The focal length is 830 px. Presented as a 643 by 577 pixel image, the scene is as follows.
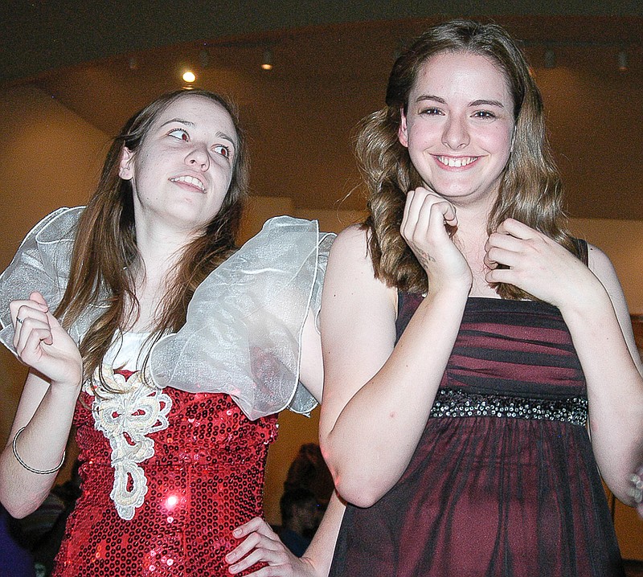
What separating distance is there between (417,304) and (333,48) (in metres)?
4.09

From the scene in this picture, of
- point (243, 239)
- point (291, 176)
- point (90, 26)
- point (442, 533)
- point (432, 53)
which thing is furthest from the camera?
point (291, 176)

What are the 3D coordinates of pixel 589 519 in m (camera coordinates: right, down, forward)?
(0.45, 0.39, 1.40)

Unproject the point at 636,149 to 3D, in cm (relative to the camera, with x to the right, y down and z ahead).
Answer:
(251, -111, 662)

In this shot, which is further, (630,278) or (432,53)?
(630,278)

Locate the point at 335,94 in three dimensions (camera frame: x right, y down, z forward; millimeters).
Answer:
(102, -1411, 6047)

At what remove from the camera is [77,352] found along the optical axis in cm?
168

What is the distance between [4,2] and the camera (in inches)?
191

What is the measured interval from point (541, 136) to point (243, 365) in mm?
755

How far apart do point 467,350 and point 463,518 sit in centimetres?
29

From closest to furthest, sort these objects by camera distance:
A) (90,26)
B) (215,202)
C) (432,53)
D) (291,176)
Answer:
(432,53) < (215,202) < (90,26) < (291,176)

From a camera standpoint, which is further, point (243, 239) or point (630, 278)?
point (630, 278)

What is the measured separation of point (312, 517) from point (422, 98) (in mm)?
3238

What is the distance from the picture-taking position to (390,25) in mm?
4645

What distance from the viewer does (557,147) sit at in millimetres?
6875

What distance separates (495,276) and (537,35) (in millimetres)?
4051

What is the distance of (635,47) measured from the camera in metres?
5.19

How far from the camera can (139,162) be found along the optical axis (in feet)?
6.59

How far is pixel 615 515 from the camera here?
314 inches

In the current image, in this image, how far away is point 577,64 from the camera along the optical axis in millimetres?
5461

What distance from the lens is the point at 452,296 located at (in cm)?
140

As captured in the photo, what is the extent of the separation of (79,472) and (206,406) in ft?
1.11

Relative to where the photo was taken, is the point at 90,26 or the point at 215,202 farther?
the point at 90,26
